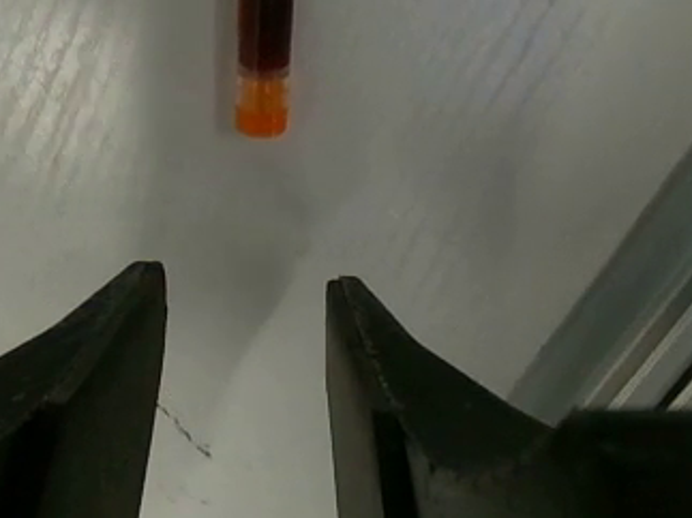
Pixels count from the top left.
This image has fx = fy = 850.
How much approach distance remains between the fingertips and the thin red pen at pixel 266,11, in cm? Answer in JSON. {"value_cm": 3.0}
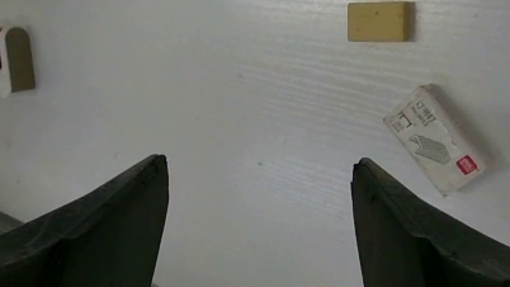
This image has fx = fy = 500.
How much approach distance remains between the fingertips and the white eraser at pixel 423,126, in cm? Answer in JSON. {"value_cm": 8.3}
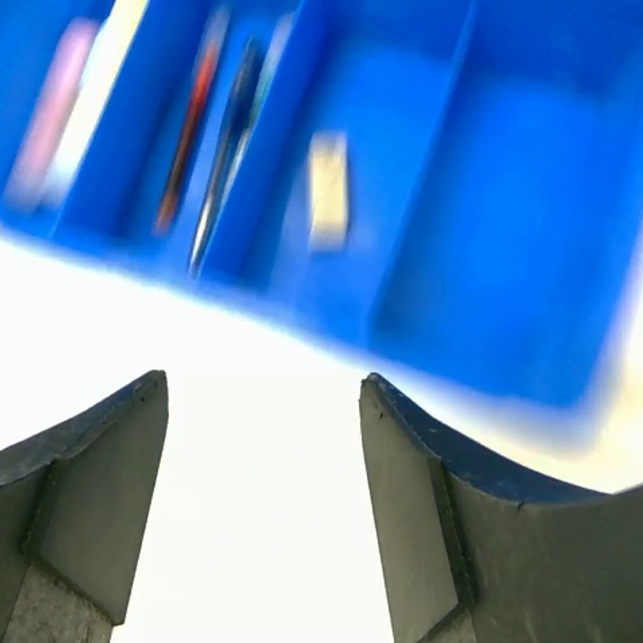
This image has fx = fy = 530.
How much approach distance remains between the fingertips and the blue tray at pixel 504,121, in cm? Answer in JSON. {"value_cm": 19.8}
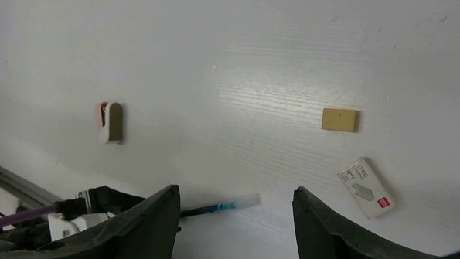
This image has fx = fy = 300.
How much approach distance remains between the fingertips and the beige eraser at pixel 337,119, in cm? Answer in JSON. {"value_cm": 14.1}
